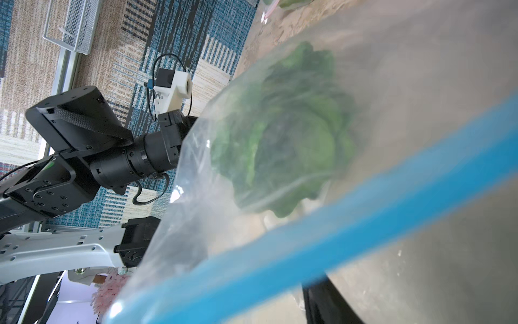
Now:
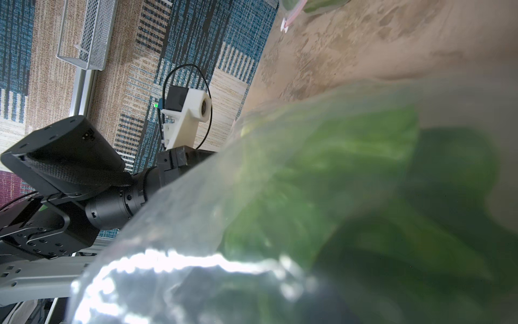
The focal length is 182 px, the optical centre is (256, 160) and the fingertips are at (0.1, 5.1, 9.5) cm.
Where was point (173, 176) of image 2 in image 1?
[173, 131]
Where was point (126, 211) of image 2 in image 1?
[129, 166]
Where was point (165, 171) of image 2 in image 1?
[166, 126]
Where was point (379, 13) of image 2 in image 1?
[333, 8]
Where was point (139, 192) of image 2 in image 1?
[140, 151]
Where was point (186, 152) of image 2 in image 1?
[180, 114]
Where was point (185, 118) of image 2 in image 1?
[174, 94]
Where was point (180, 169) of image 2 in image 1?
[177, 126]
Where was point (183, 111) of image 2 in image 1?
[172, 87]
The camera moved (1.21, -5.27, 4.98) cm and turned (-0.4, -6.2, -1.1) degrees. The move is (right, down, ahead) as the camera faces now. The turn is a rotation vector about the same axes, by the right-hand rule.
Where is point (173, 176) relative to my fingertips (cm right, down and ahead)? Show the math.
Same point in image 1: (173, 131)
Lens distortion: small
With the camera's turn undone = (173, 131) rotated by (0.4, 6.2, 1.1) degrees = (196, 130)
Shift in y = 130 - 176 = -46 px
Pixels from centre = 130 - 160 = -30 px
Depth = (focal length · move down - pixels from centre · move ahead) / shift = (182 · (-5.27) - (-30) · 4.98) / (-46) = (-959.14 - (-149.4)) / (-46) = -809.74 / (-46) = 17.6 cm
Right of the camera = (x - centre x) · depth / focal length = (173 - 256) · 17.6 / 182 = -8.0 cm
Down from the camera = (y - centre y) · depth / focal length = (176 - 160) · 17.6 / 182 = 1.5 cm
Offset = (right, down, depth) - fingertips = (-8.0, 1.5, 17.6) - (0.1, 5.1, 9.5) = (-8.1, -3.6, 8.1) cm
Between the fingers? no
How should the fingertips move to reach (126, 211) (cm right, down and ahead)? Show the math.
Same point in image 1: (129, 166)
Lens distortion: small
With the camera's turn undone = (129, 166) rotated by (0.4, 6.2, 1.1) degrees = (156, 162)
Shift in y = 162 - 211 = -49 px
Pixels from centre = 162 - 160 = 2 px
Depth = (focal length · move down - pixels from centre · move ahead) / shift = (182 · (-5.27) - 2 · 4.98) / (-49) = (-959.14 - 9.96) / (-49) = -969.1 / (-49) = 19.8 cm
Right of the camera ≈ -14.1 cm
Down from the camera ≈ 5.2 cm
Offset = (right, down, depth) - fingertips = (-14.1, 5.2, 19.8) - (0.1, 5.1, 9.5) = (-14.2, 0.1, 10.3) cm
Between the fingers? no
